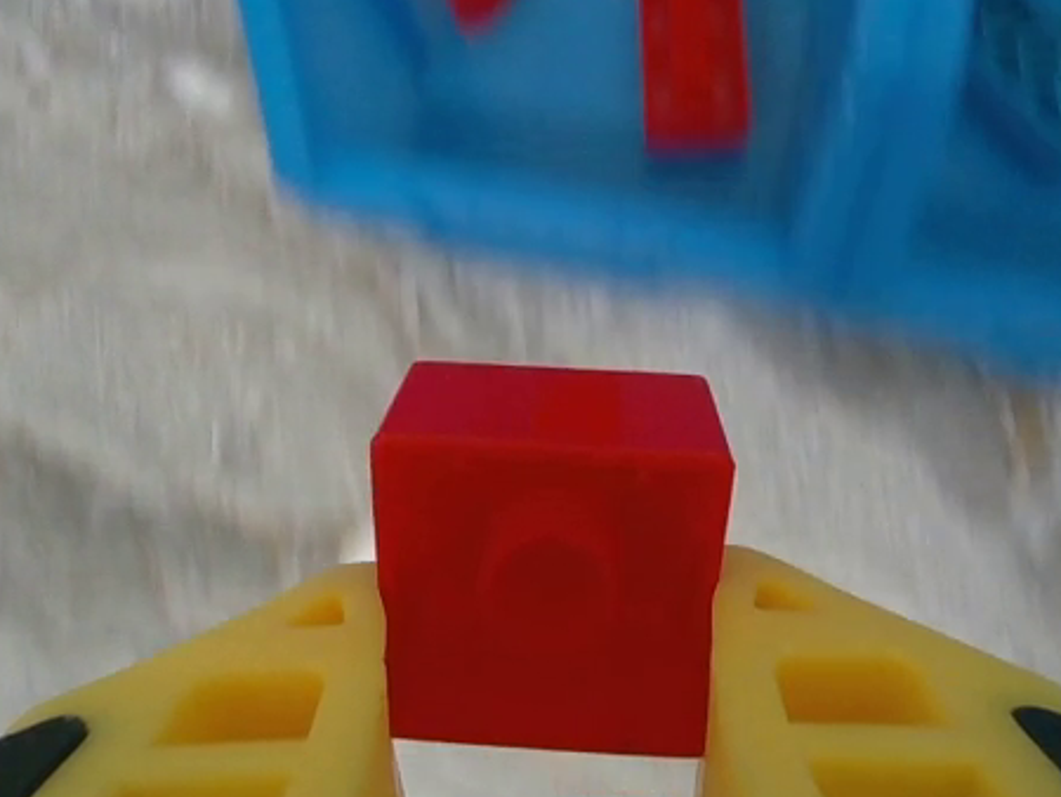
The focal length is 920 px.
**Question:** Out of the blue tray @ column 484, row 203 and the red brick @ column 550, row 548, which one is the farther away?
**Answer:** The blue tray

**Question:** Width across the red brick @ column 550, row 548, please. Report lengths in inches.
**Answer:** Around 1.2in

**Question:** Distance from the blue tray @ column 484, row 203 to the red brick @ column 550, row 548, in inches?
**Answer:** Around 6.9in

